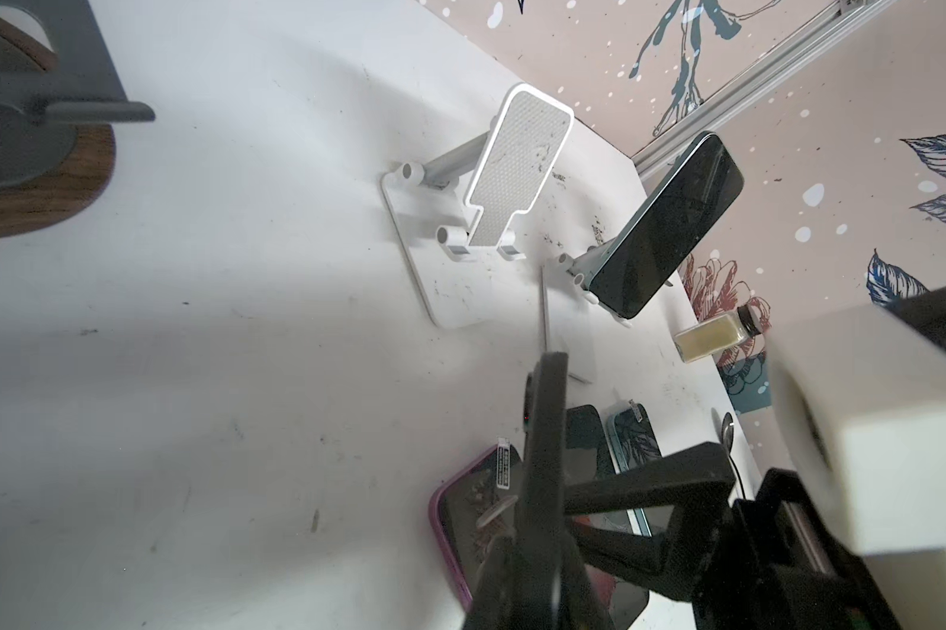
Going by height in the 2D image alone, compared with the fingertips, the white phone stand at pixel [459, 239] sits higher.
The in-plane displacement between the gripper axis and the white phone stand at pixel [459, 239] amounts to 0.044 meters left and 0.020 meters up.
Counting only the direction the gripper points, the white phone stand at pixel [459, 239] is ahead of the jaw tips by 0.181 meters.
